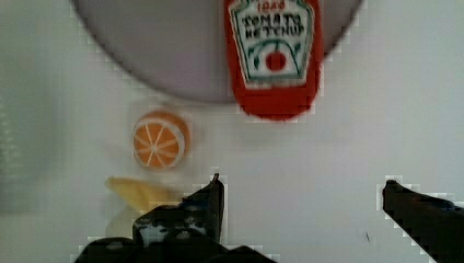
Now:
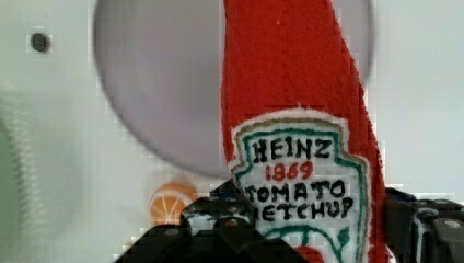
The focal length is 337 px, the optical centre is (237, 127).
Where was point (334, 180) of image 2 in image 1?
moved
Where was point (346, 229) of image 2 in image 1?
moved
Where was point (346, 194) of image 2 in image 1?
moved
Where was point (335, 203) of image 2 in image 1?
moved
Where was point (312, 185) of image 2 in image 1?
moved
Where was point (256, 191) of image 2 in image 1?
moved
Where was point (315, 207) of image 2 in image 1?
moved
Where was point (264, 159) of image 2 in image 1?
moved
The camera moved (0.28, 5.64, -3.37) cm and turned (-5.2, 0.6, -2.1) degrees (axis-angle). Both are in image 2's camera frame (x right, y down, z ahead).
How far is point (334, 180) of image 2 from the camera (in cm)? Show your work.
In image 1: it moved, so can't triangulate
Depth by eye ≈ 12.9 cm
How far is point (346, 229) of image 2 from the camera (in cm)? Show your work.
In image 1: it moved, so can't triangulate
Depth by eye ≈ 13.0 cm
